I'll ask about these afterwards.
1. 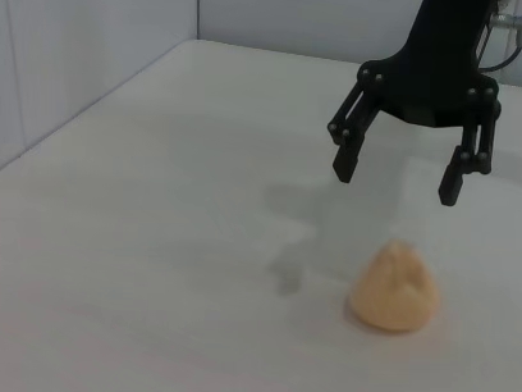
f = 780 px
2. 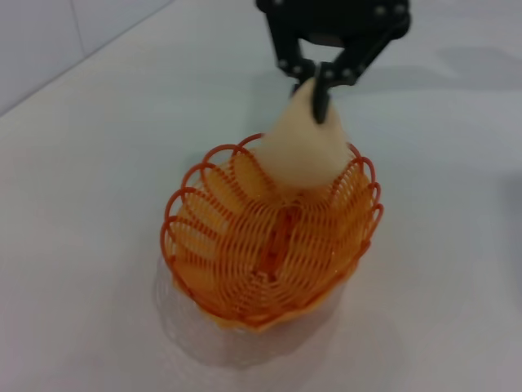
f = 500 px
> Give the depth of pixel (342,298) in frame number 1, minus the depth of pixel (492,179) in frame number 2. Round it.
0.13 m
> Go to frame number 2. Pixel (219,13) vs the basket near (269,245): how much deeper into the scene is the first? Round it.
0.44 m
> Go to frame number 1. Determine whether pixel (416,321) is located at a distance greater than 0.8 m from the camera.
no
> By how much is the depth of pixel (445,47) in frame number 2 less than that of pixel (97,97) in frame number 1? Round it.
0.18 m
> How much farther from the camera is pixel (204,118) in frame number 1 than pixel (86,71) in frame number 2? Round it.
0.19 m
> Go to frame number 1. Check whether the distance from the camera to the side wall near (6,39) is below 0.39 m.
no
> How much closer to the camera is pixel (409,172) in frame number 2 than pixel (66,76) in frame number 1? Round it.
0.32 m
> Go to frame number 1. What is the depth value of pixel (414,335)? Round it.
0.50 m
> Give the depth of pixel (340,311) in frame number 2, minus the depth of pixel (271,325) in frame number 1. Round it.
-0.20 m
